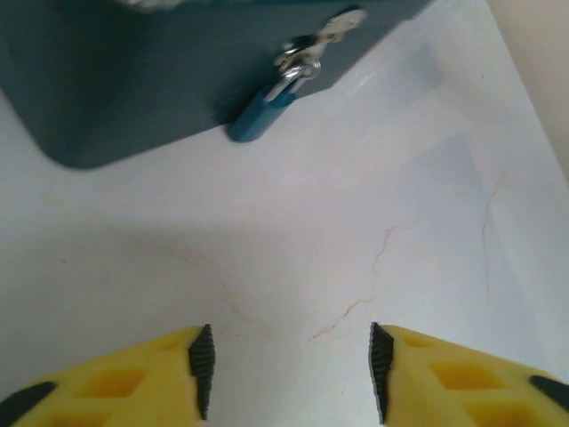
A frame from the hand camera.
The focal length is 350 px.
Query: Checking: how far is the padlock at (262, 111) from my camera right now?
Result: Looks like 5.6 in.
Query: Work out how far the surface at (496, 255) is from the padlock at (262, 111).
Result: Just about 9.0 in.
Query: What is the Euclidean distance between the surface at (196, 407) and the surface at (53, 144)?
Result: That's roughly 3.3 in.
